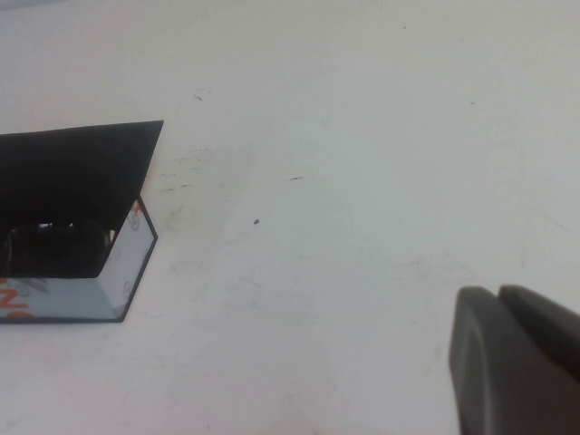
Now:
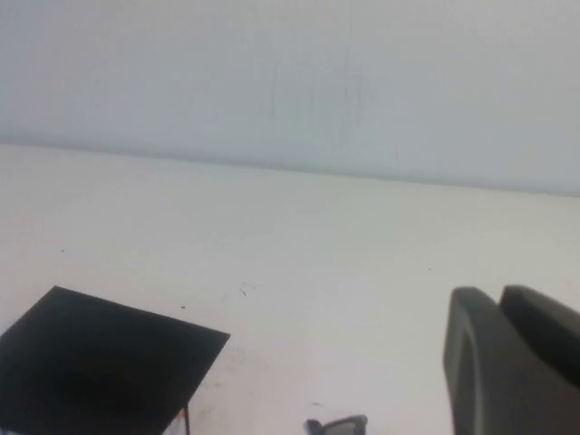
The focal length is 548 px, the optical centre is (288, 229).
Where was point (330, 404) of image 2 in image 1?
[311, 175]
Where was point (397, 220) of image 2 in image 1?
out of view
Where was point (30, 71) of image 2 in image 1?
out of view
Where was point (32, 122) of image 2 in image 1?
out of view
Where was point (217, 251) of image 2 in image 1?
[162, 67]
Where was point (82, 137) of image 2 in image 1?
out of view
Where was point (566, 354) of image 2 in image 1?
on the gripper
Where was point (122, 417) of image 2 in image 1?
[71, 222]
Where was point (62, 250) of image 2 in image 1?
out of view
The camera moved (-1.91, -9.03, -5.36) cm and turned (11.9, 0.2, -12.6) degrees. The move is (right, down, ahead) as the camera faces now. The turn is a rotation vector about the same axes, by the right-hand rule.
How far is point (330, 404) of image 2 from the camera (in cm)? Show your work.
Match in image 1: (311, 175)
Lens distortion: small
With the camera's turn undone = (311, 175) rotated by (-11.9, -0.2, 12.6) degrees = (308, 294)
Parallax in y = 294 - 404 = -110 px
Pixels from centre = 294 - 229 = 65 px
Depth = (focal length × move down - pixels from centre × move ahead) / parallax = (548 × (-9.03) - 65 × (-5.36)) / (-110) = (-4948.44 - (-348.4)) / (-110) = -4600.04 / (-110) = 41.8 cm
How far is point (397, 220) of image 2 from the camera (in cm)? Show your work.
Match in image 1: out of view, so can't triangulate
Depth ≈ 66.3 cm
